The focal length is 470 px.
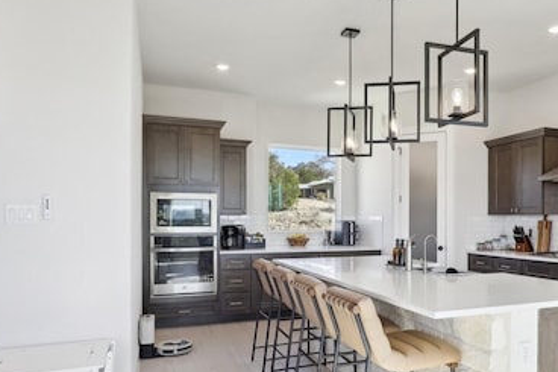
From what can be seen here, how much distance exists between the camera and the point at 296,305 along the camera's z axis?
3.19m

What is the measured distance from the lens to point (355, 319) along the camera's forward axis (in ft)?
6.98

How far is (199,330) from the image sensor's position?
560cm

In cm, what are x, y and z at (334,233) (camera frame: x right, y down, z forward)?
(89, 75, 726)

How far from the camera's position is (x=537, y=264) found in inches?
176

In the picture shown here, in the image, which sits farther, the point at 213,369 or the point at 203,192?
the point at 203,192

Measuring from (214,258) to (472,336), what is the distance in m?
4.07

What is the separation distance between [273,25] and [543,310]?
3280mm

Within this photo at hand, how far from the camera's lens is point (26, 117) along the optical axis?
3196 mm

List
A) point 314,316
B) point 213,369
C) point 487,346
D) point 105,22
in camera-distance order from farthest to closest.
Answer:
point 213,369 → point 105,22 → point 314,316 → point 487,346

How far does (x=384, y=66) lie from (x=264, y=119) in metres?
2.31

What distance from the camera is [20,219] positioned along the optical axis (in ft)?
10.3

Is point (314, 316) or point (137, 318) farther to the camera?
point (137, 318)

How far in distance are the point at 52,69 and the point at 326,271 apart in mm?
2273

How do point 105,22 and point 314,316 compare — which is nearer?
point 314,316

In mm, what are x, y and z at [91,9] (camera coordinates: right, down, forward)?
(-1191, -1131, 3319)

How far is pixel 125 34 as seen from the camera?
333 centimetres

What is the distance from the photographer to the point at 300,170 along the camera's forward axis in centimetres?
729

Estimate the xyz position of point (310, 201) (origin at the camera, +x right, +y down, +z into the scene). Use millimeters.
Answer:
(512, 252, 7292)

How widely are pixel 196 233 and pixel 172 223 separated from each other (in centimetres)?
30

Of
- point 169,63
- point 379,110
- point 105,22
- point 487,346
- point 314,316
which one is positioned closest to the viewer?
point 487,346

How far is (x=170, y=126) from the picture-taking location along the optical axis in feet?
19.2

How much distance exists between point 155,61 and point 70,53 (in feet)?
7.39
